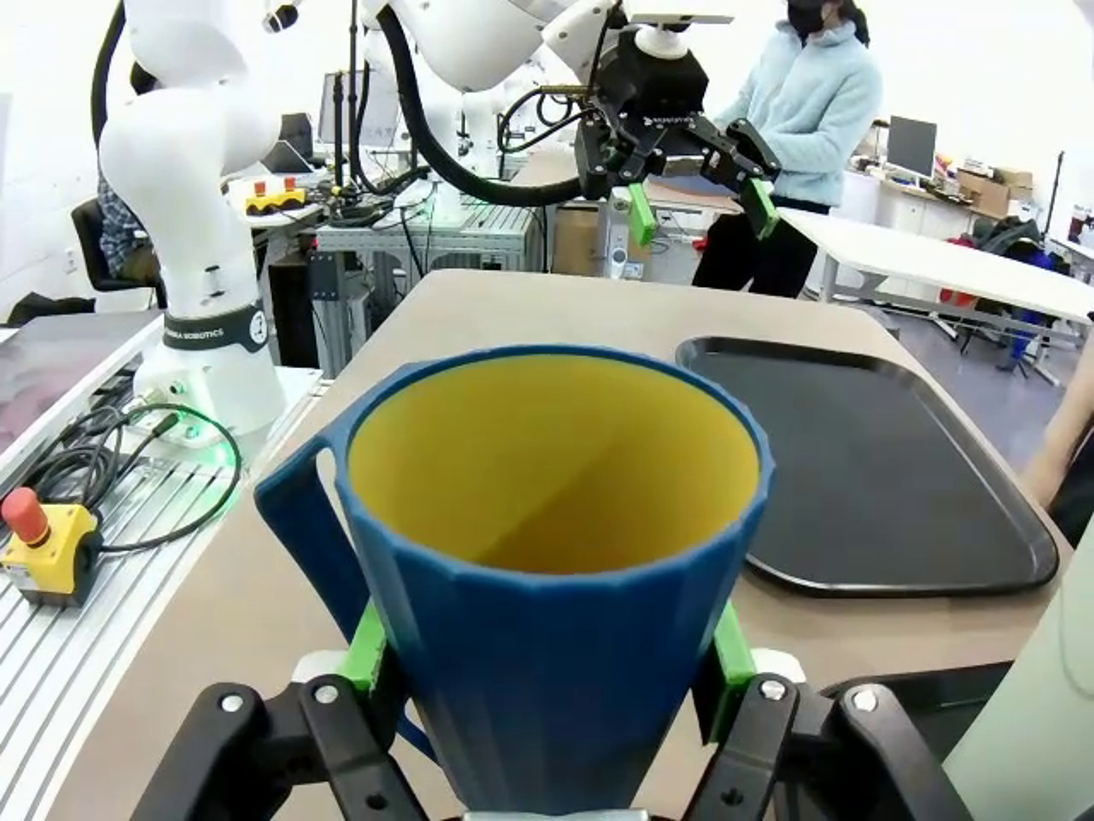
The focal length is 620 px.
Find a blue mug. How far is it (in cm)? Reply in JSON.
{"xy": [552, 503], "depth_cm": 14.0}
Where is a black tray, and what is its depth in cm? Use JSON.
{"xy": [891, 503], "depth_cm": 38.4}
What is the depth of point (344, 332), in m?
1.916
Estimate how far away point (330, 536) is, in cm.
13.5
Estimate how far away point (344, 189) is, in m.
1.880
